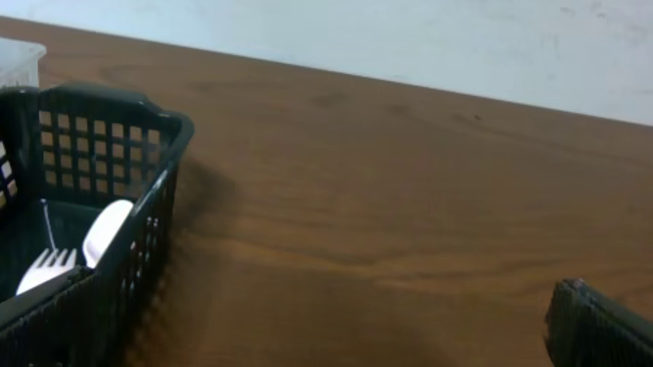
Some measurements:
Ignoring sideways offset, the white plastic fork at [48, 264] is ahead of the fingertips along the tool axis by 14.2 cm.
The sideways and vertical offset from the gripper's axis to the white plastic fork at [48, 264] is 15.9 cm left and 10.7 cm down.
